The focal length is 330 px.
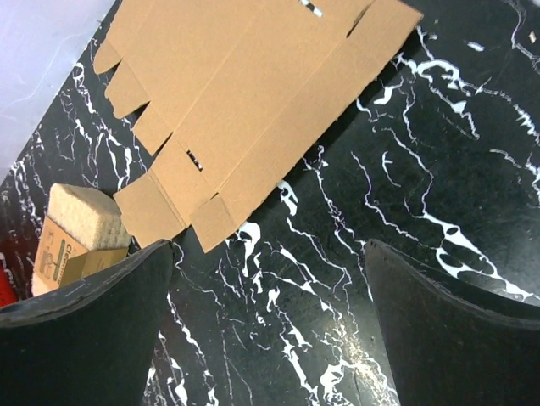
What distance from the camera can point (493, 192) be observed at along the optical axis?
20.7 cm

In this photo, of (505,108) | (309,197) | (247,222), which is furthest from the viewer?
(247,222)

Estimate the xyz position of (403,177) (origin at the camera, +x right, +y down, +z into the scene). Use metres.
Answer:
(0.095, -0.018, 0.236)

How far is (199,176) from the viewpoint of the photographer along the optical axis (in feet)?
1.099

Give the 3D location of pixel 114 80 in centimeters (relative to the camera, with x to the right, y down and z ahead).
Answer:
(-19.1, -15.0, 40.7)

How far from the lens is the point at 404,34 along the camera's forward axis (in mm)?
227

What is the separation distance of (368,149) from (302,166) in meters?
0.056

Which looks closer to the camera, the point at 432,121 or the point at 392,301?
the point at 392,301

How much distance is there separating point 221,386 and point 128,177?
0.253m

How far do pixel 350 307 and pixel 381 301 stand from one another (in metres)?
0.133

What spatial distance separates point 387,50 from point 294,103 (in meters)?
0.081

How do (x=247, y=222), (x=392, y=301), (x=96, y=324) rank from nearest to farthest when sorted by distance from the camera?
(x=96, y=324)
(x=392, y=301)
(x=247, y=222)

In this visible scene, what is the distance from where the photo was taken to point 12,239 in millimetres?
552

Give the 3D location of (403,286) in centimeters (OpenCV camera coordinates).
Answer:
(4.3, 2.7, 10.6)

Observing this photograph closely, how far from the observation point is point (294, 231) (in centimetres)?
28.0

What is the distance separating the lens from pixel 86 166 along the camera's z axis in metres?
0.445

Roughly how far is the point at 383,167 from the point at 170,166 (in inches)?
8.72

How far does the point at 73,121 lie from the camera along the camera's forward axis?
1.532 feet

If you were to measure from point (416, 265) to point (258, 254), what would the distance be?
0.200 metres

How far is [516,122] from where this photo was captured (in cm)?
20.3

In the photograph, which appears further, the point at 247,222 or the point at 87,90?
the point at 87,90

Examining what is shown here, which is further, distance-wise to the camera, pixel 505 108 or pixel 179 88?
pixel 179 88

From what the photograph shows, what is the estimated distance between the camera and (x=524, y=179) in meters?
0.200
